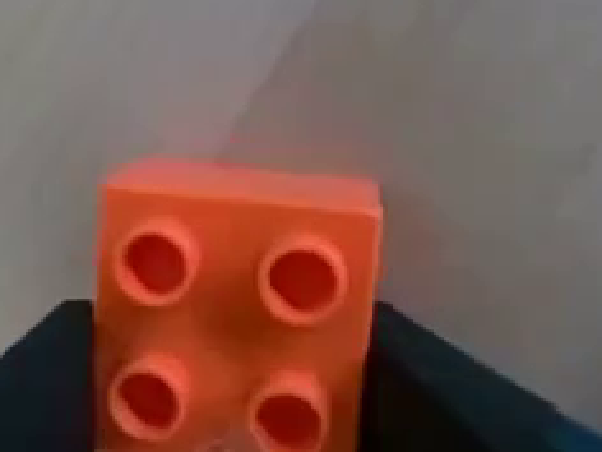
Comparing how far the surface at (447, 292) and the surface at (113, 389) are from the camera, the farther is the surface at (447, 292).
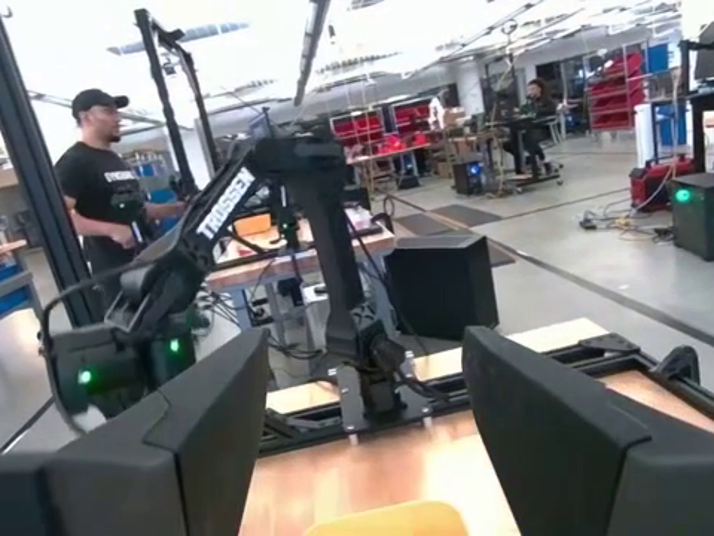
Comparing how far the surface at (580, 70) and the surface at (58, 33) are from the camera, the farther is the surface at (580, 70).
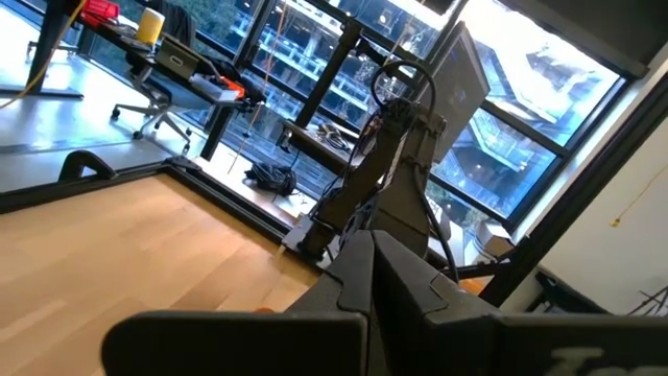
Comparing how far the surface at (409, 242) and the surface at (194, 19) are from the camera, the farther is the surface at (194, 19).
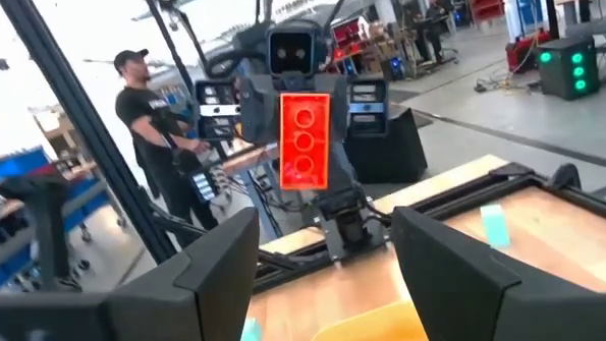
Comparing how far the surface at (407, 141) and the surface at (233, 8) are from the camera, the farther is the surface at (233, 8).
